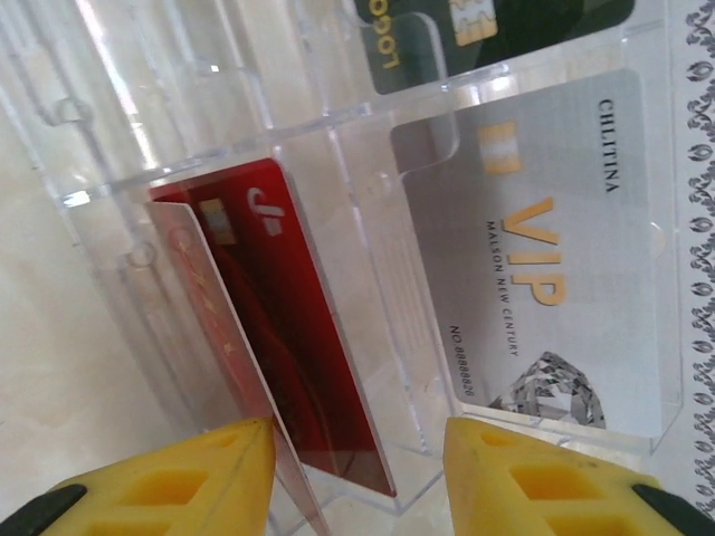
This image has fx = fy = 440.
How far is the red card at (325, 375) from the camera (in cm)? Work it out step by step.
Real span: about 8.8 cm
Edges: (211, 172), (393, 495)
Span in pixels = sqrt((393 - 211)^2 + (495 - 172)^2) = 371 px
Distance from the camera = focal length * real span / span in pixels = 440 * 8.8 / 371 = 10.4 cm
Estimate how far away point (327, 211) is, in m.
0.155
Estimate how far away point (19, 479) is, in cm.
10.3
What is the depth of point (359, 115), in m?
0.161
